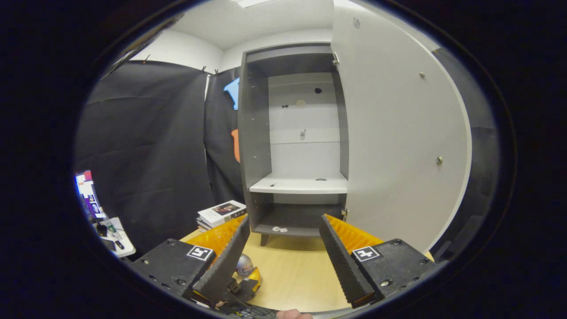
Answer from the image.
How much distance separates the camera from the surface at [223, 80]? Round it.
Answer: I'd say 103 centimeters.
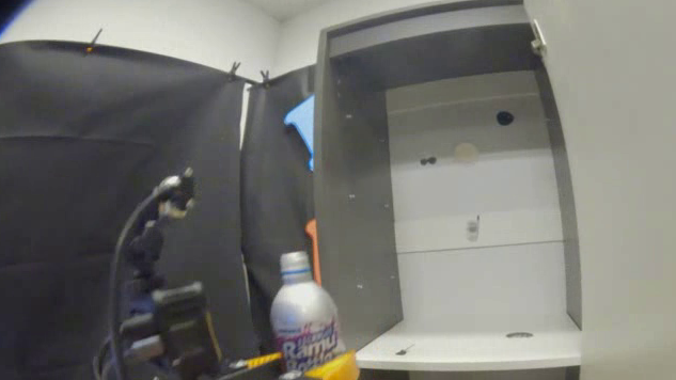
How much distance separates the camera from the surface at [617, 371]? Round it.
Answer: I'd say 21 centimeters.
